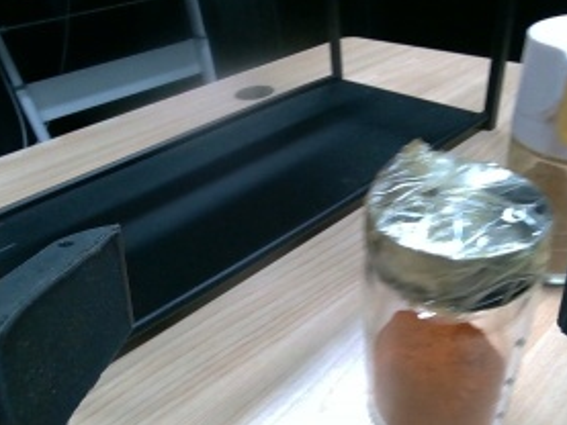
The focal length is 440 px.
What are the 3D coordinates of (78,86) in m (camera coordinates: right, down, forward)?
(-0.797, -0.492, 1.752)

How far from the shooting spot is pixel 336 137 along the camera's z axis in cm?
47.6

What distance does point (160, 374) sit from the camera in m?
0.264

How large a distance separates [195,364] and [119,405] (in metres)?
0.046

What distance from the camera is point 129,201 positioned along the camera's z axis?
41.4 centimetres

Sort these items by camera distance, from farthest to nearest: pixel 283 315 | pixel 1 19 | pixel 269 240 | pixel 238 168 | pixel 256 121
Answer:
1. pixel 1 19
2. pixel 256 121
3. pixel 238 168
4. pixel 269 240
5. pixel 283 315

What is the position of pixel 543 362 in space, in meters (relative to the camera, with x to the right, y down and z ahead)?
(0.143, 0.083, 0.238)

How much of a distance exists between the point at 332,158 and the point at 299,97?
0.181m

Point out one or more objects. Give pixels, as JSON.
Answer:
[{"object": "foil jar", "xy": [453, 301]}]

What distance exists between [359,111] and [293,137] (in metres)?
0.096

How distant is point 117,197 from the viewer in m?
0.425

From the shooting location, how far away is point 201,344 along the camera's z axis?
28.0cm

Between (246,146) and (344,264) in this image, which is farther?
(246,146)

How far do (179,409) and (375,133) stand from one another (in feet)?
1.115

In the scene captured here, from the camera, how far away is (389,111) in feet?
1.699

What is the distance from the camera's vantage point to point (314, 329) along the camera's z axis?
0.911ft

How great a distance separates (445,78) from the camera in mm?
609

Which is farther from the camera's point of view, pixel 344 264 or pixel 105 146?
pixel 105 146
